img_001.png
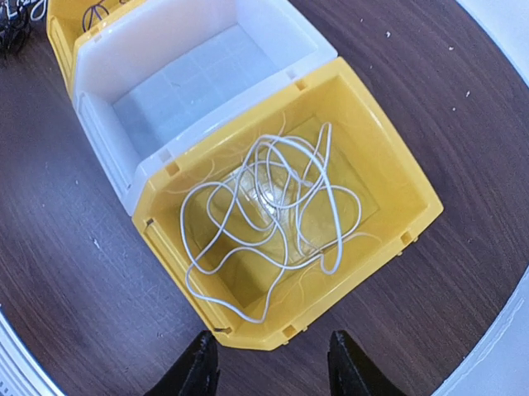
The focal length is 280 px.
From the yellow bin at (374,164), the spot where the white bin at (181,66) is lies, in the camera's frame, 15.7 cm to the left, 9.7 cm up and 3.9 cm forward.
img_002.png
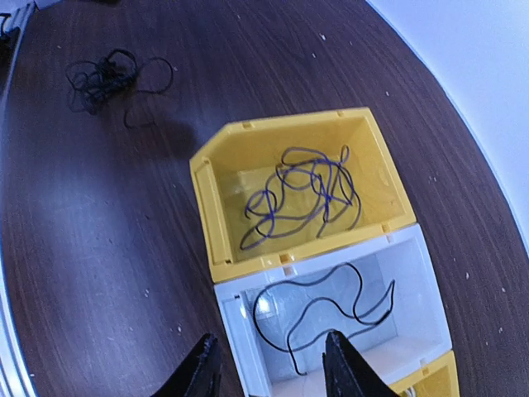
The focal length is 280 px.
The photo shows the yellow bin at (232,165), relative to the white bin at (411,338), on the left.
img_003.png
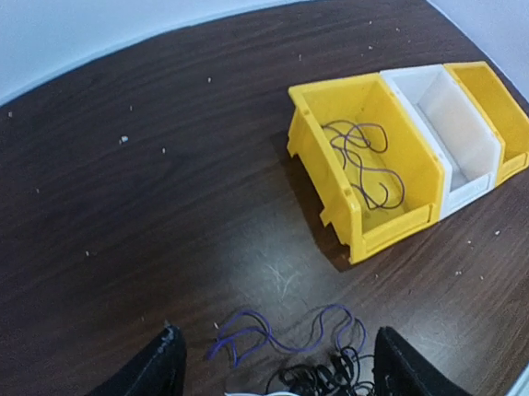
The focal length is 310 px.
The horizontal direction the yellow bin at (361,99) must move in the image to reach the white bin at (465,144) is right.
